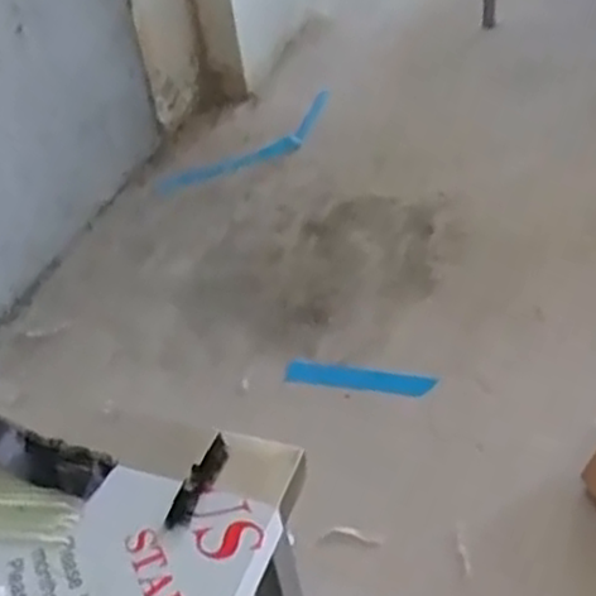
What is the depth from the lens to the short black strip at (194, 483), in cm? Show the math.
Edges: (221, 434), (168, 530)
Actual span across the view ≈ 8.5 cm
Span in the image = √((221 - 168)² + (530 - 434)²) = 110 px
Focal length ≈ 870 px
Depth = focal length × actual span / span in the image = 870 × 8.5 / 110 = 67.2 cm
